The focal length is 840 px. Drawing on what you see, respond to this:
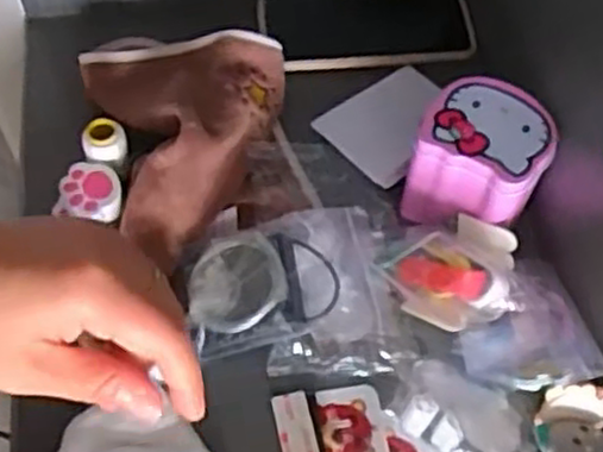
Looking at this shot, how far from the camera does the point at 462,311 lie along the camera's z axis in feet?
1.69

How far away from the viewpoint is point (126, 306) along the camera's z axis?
0.30m

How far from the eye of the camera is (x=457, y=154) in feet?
1.67

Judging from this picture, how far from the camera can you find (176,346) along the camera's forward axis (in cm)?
31.3

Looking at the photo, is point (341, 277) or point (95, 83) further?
point (95, 83)

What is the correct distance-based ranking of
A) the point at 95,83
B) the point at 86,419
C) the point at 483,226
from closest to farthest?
the point at 86,419, the point at 483,226, the point at 95,83

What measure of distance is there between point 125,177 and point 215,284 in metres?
0.10

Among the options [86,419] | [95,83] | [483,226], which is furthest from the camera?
[95,83]

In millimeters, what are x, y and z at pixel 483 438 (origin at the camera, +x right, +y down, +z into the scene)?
(106, 123, 486)

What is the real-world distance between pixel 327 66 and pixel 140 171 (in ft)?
0.59

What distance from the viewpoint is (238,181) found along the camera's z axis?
57.3cm

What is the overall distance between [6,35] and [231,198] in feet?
0.73

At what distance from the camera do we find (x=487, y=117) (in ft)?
1.73

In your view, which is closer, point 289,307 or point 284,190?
point 289,307

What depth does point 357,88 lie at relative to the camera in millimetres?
627

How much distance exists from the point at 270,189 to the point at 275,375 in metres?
0.13

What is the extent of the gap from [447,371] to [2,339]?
29.2 centimetres

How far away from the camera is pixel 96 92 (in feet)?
2.00

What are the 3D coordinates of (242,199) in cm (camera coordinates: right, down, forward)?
(-4.0, -1.8, 57.5)

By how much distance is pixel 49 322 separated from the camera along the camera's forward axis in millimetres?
295

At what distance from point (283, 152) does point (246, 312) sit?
12.4cm

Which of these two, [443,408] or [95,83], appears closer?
[443,408]

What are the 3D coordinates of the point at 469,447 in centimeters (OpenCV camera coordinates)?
(9.7, 12.8, 48.4)
